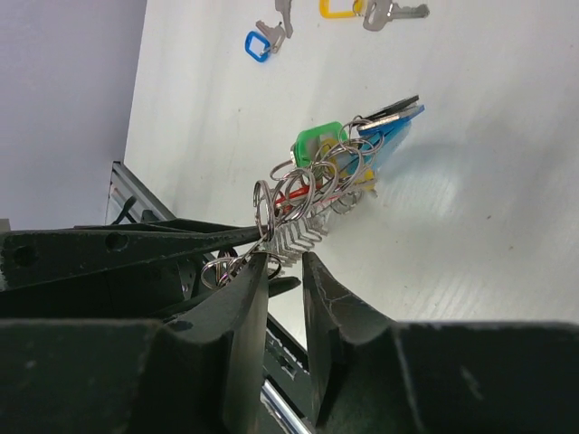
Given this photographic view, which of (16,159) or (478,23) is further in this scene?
(16,159)

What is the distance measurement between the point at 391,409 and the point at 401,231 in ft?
0.73

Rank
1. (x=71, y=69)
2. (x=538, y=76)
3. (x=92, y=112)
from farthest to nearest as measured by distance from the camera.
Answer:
(x=92, y=112) > (x=71, y=69) > (x=538, y=76)

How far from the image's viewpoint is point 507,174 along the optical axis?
198mm

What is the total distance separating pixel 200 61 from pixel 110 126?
32.7 centimetres

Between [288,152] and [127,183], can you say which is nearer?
[288,152]

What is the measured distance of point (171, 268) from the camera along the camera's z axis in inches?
8.15

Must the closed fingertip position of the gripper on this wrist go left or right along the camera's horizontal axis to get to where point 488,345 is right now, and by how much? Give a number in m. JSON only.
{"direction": "right", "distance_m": 0.020}

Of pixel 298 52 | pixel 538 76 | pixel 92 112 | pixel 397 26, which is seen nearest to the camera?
pixel 538 76

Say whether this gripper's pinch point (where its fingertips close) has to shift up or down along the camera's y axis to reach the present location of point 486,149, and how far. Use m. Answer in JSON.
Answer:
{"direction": "up", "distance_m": 0.057}

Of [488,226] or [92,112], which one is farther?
[92,112]

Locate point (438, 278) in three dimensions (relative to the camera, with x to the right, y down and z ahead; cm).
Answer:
(9.6, 3.9, 22.8)

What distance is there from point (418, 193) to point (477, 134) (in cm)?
5.1

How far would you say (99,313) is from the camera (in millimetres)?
164

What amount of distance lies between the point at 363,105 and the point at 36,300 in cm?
23.7

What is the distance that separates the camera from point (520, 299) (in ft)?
0.64

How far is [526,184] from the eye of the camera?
0.19m

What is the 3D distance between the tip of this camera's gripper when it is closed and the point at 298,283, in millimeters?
35

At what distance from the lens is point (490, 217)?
204mm

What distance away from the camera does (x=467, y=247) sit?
0.21 metres

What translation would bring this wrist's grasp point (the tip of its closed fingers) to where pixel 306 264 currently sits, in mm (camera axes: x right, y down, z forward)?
(8, 0, -23)

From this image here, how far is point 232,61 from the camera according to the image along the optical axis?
1.318 feet

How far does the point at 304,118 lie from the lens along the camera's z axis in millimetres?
316

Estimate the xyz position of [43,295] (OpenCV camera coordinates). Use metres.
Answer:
(-0.101, 0.032, 0.144)

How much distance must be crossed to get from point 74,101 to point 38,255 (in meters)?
0.62

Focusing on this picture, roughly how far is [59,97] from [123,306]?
1.972 ft

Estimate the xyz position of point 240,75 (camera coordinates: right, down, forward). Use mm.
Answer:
(-54, -158, 390)
